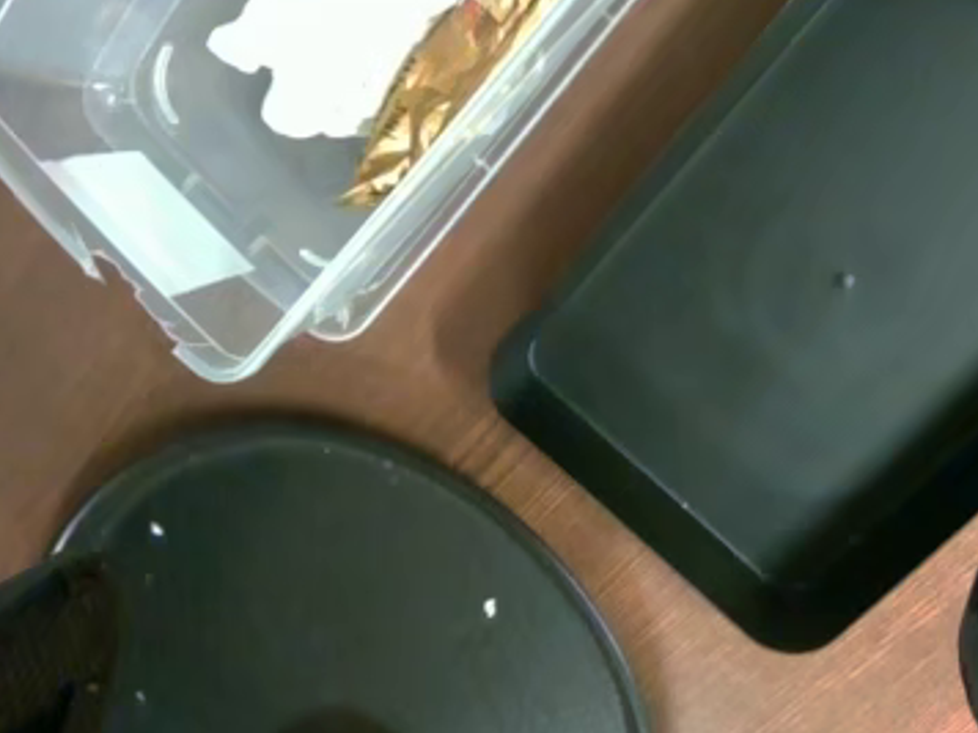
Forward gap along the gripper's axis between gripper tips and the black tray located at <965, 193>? ~27.4 cm
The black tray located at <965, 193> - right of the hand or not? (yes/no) yes
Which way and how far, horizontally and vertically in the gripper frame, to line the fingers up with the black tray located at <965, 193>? right 17.5 cm and down 4.9 cm
